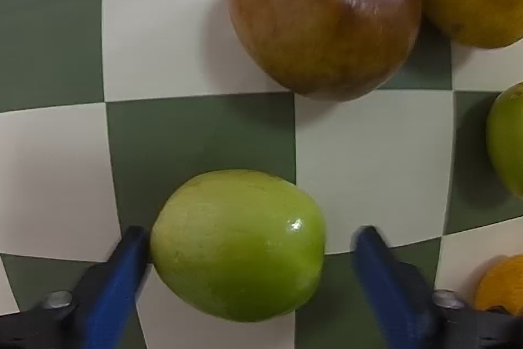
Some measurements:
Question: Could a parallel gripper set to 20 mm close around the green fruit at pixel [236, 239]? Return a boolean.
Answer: false

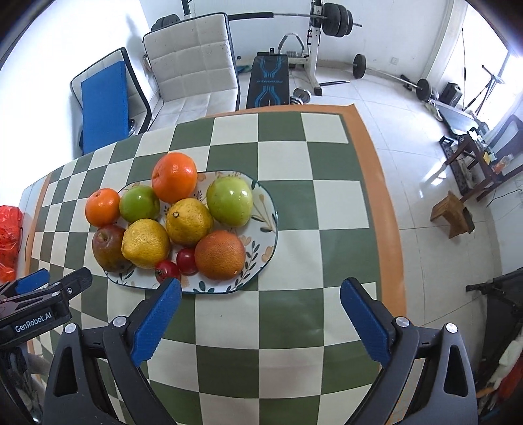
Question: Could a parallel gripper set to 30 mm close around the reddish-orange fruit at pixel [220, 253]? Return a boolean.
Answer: false

